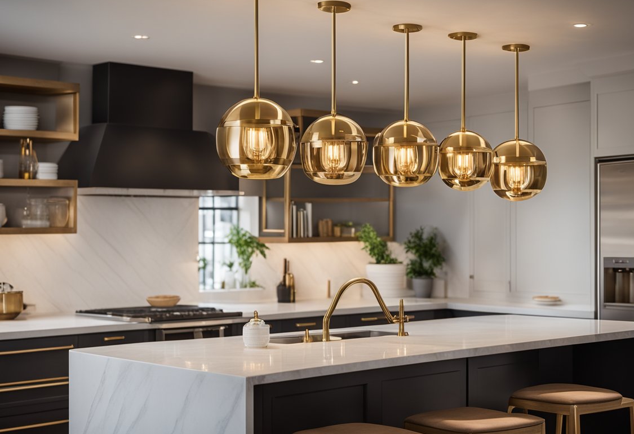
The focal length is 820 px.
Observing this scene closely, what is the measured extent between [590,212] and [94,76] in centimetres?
372

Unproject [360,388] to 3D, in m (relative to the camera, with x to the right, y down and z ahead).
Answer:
(0.19, 0.72, 3.44)

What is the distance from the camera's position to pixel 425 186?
25.1ft

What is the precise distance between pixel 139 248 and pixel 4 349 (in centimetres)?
161

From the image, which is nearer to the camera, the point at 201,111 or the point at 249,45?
the point at 249,45

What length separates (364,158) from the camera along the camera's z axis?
3811 mm

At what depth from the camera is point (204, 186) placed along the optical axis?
19.2 feet

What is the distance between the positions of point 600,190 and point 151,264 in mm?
3302

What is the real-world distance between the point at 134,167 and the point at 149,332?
113 centimetres

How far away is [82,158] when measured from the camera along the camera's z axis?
5.51 metres

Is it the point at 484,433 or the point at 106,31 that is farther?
the point at 106,31

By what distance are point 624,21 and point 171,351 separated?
3042 mm

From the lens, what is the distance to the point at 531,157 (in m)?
4.60

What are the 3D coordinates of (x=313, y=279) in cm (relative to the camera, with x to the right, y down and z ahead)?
(-3, 55, 723)

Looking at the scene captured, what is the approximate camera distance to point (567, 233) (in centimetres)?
633

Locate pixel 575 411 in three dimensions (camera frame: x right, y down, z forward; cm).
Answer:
(118, 89, 372)

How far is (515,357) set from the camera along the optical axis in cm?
421

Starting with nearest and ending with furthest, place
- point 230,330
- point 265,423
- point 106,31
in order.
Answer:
point 265,423 < point 106,31 < point 230,330

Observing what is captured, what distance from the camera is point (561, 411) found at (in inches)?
148

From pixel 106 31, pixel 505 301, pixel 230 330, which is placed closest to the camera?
pixel 106 31

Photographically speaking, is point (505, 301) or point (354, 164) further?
point (505, 301)

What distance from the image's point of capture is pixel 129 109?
5.70 m

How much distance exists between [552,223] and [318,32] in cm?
274
